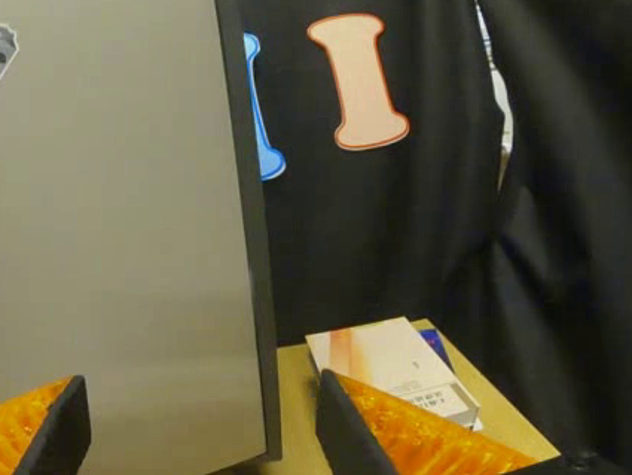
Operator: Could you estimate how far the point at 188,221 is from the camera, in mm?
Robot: Depth: 360 millimetres.
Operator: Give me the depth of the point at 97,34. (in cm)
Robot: Close to 28.0 centimetres.
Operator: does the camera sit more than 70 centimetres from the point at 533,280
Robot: Yes
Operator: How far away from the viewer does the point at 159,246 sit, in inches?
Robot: It's 14.1 inches away.
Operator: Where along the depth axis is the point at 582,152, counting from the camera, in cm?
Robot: Roughly 78.7 centimetres from the viewpoint.
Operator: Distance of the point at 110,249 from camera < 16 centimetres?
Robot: No
